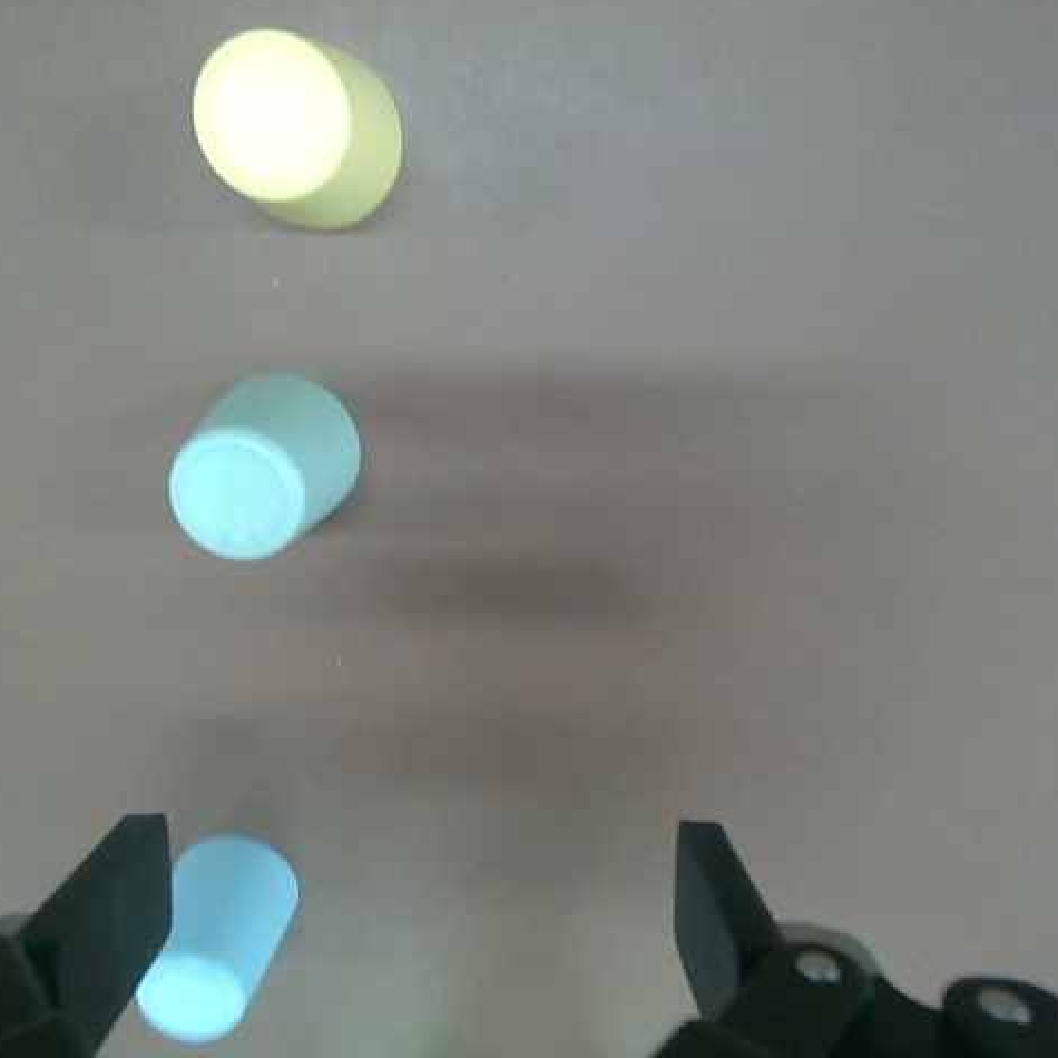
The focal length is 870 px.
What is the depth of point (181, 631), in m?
0.46
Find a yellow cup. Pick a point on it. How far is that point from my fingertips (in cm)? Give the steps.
Where the fingertips would meet: pixel (432, 840), depth ≈ 16.4 cm
Yellow cup: pixel (297, 121), depth ≈ 30.4 cm
Forward = object depth - fingertip depth = 30.4 - 16.4 = 14.0 cm
Right of the fingertips ≈ -5.7 cm
Down from the fingertips ≈ -20.4 cm
Distance = sqrt(forward^2 + right^2 + down^2) = sqrt(14.0^2 + (-5.7)^2 + (-20.4)^2) = 25.4 cm
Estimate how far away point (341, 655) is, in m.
0.46
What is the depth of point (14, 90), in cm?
37.6
